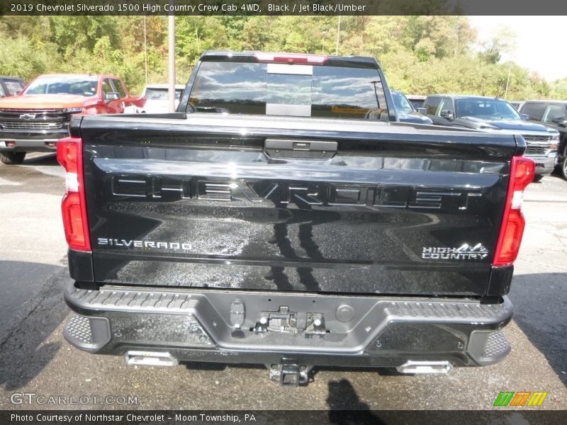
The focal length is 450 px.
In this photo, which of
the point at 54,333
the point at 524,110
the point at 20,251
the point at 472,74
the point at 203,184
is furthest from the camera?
the point at 472,74

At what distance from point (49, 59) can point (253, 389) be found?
3953 cm

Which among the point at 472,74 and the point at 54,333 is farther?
the point at 472,74

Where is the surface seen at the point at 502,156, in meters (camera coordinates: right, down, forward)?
(1.06, -0.27, 2.19)

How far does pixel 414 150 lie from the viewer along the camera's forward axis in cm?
219

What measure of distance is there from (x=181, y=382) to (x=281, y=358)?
1139mm

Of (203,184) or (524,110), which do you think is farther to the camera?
(524,110)

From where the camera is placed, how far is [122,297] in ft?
7.38

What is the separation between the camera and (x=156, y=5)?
147 feet

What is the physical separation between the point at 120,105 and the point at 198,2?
4216cm

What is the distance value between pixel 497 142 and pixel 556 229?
6.21 metres

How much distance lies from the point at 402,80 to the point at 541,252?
44.3 m

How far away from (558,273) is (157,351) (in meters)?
5.07

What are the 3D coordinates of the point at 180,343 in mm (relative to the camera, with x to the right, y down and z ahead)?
(-510, 650, 2242)

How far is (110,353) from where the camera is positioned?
2318 mm

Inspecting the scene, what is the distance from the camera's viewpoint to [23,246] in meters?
5.55

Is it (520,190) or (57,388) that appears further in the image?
(57,388)

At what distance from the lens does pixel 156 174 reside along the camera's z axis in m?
2.15

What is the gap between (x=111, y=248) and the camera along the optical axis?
2.24m

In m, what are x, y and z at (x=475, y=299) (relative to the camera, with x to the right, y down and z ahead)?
(1.00, 0.46, 2.36)

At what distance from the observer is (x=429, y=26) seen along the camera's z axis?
59.7 meters

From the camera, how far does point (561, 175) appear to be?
499 inches

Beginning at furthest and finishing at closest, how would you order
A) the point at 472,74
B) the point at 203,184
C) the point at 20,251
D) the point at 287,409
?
the point at 472,74
the point at 20,251
the point at 287,409
the point at 203,184
